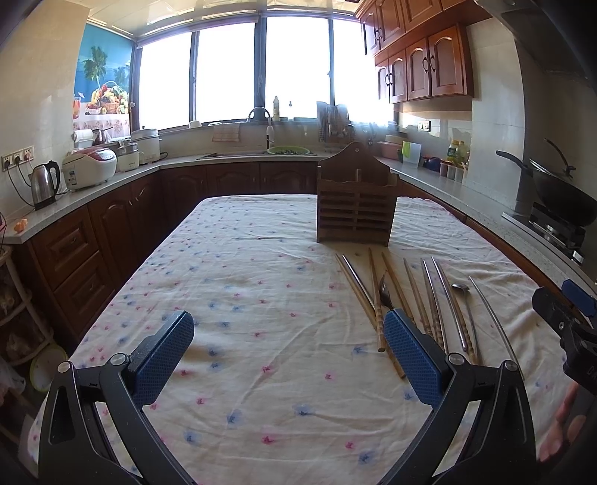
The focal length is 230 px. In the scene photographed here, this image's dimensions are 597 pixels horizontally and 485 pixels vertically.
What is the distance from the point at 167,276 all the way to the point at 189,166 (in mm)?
1263

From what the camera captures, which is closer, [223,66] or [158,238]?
[158,238]

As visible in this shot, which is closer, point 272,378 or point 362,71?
point 272,378

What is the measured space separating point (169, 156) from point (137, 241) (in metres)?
1.05

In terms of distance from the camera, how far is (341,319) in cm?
24.9

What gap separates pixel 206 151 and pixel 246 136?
1.235 feet

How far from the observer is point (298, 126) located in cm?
173.3

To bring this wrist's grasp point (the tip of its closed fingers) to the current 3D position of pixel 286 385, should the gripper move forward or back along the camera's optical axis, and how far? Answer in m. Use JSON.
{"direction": "forward", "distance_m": 0.043}

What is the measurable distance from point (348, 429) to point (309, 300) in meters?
0.17

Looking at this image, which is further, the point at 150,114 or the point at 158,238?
the point at 150,114

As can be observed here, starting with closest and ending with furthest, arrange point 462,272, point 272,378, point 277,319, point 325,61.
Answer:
point 272,378, point 277,319, point 462,272, point 325,61

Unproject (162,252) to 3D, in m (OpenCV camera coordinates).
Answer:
(-0.231, 0.013, 0.384)

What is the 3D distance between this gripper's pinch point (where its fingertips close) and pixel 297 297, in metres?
0.16

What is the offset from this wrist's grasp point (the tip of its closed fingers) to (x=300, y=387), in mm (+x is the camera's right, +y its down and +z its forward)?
(12, 88, 41)

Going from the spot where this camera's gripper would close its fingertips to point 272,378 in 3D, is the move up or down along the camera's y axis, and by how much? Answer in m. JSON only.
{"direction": "down", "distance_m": 0.084}

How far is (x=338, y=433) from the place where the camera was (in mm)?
130

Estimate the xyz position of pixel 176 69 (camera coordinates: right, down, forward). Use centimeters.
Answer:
(-108.3, -171.5, 157.2)

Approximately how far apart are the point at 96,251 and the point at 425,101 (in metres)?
2.01

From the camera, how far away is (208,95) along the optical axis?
5.742 feet

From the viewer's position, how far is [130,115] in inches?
65.14

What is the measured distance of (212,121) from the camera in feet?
6.10

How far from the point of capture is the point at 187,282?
304mm

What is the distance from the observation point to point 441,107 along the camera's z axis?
1.07m

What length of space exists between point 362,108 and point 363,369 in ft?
7.30

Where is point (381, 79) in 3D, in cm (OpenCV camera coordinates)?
(79.5, -139.0, 144.7)

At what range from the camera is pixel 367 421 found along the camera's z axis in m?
0.14

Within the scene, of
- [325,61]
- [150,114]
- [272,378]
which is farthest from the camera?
[150,114]
